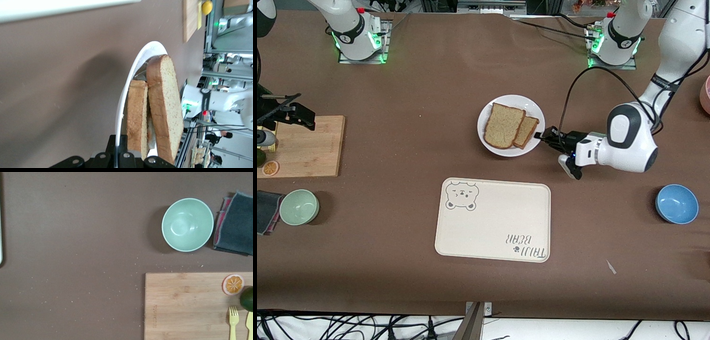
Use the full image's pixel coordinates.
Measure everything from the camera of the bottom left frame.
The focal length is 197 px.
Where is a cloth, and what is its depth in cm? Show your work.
Position in the image: (240, 224)
Edge pixels: (234, 252), (248, 194)
Size in the image = sqrt((248 - 234)^2 + (252 - 194)^2) = 60 px
Actual size ≈ 14.1 cm
Depth = focal length * actual size / size in the image = 197 * 14.1 / 60 = 46.3 cm
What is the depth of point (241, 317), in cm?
54.0
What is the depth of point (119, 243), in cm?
51.1
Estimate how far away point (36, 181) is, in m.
0.480
